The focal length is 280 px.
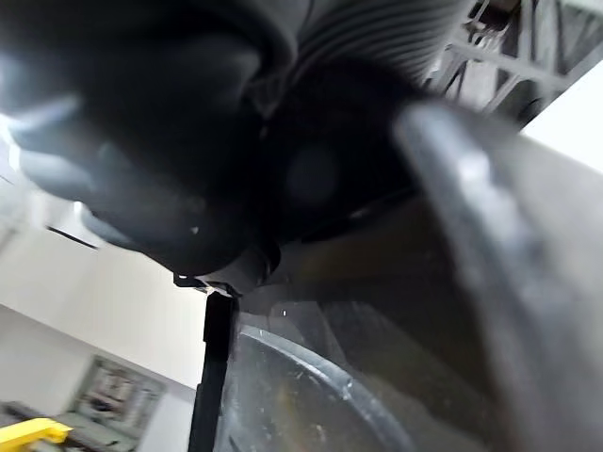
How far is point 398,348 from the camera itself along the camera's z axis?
0.06 metres

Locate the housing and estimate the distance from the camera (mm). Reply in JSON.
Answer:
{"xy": [396, 312], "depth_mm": 63}

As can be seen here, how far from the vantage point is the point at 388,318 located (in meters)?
0.06

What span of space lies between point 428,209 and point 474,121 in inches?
0.92

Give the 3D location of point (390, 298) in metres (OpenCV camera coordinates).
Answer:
(0.023, 0.014, 0.065)

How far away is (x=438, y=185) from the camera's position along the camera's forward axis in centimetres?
6.4

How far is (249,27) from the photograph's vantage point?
1.45 inches

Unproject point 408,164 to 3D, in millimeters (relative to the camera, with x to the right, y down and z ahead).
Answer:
(28, -17, 67)

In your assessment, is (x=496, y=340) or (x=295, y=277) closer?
(x=496, y=340)

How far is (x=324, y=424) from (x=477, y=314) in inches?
1.87

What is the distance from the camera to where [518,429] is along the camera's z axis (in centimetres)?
4.3

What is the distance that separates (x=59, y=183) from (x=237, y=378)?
85 mm

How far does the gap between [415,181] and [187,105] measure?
5.1cm

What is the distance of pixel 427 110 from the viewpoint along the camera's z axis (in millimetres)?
64

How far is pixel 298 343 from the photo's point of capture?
8.5 centimetres

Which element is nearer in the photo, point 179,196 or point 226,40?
point 226,40

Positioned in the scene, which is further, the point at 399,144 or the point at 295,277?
the point at 295,277

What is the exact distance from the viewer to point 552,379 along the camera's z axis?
4.3 centimetres
